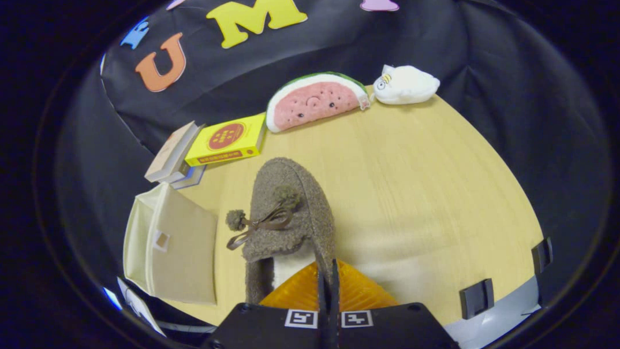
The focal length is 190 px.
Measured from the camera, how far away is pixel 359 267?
25.5 cm

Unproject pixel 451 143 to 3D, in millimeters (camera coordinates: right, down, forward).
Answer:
(343, -94, 353)

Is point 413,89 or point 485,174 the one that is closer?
point 485,174

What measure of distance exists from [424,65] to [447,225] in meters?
0.832

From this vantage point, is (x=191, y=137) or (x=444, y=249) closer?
(x=444, y=249)

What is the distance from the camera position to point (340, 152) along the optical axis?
1.431 feet

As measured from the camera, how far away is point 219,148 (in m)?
0.526

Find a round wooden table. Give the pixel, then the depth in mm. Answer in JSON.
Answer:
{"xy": [423, 188], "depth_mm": 309}

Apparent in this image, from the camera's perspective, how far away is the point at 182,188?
0.560 meters

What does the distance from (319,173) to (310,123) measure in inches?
8.82

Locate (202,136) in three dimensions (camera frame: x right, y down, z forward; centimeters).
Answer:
(-40.3, -16.2, 59.4)

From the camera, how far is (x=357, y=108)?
54.5 centimetres

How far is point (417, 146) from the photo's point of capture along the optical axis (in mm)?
379

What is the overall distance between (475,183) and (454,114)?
0.294 m

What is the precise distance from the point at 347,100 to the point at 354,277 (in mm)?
501

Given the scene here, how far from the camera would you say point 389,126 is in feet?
1.473

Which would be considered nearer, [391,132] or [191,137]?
[391,132]

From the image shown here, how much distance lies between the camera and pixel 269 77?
68.5 centimetres
